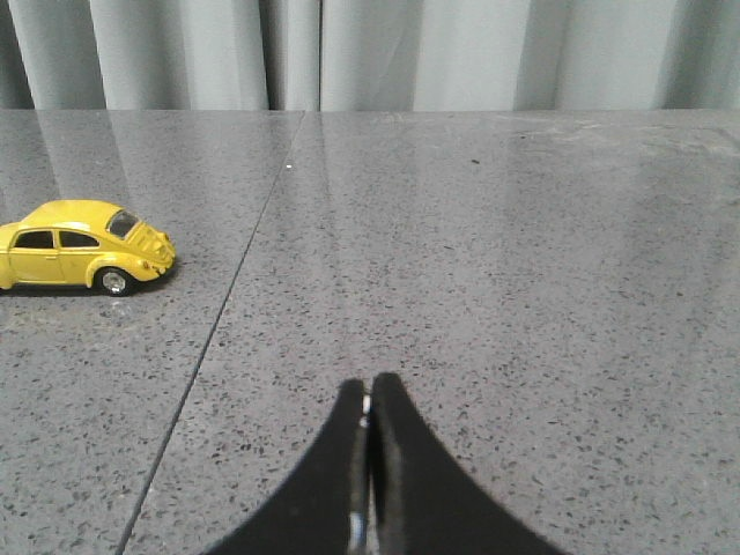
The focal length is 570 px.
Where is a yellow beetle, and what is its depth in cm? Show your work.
Pixel: (88, 243)
Endpoints: (85, 284), (90, 200)
Span in the image = √((90 - 85)² + (284 - 200)²) = 84 px
True span ≈ 4.7 cm
Depth = focal length × true span / span in the image = 570 × 4.7 / 84 = 31.9 cm
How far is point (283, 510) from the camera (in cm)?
7.0
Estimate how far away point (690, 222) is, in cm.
38.5
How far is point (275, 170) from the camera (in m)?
0.48
